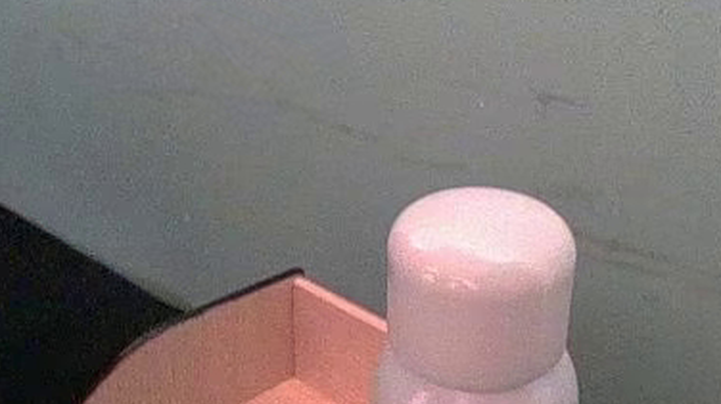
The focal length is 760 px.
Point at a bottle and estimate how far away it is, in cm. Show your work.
Pixel: (474, 403)
Endpoints: (372, 403), (576, 403)
Size in pixels = 576 − 372 = 204 px
True size ≈ 3.7 cm
Distance from the camera = focal length × true size ÷ size in pixels = 760 × 3.7 ÷ 204 = 13.8 cm
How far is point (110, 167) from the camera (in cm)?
58.0
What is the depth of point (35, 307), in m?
0.559
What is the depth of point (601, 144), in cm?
32.2
